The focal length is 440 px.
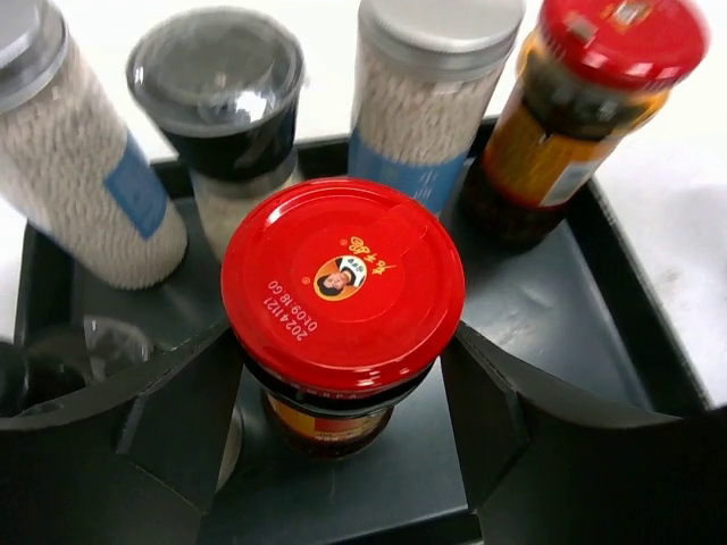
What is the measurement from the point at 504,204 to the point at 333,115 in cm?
14.5

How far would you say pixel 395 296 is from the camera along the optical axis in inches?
4.40

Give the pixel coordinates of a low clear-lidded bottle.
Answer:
(89,345)

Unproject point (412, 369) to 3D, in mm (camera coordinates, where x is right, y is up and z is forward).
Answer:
(13, -21, 103)

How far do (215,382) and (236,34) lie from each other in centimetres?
12.5

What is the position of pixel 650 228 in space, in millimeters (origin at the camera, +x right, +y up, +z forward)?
(200, 34, 297)

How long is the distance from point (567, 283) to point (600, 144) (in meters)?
0.10

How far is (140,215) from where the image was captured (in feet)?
0.69

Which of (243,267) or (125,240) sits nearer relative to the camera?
(243,267)

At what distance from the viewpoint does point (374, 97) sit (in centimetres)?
17.3

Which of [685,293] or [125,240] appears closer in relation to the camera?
[125,240]

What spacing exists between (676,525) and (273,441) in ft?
0.68

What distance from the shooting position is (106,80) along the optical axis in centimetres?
32.4

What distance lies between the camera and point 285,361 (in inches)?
3.98

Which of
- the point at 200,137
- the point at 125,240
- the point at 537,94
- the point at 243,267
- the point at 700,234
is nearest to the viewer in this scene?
the point at 243,267

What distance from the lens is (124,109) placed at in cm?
31.4

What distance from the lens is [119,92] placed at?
320mm

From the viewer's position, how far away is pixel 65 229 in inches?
7.74
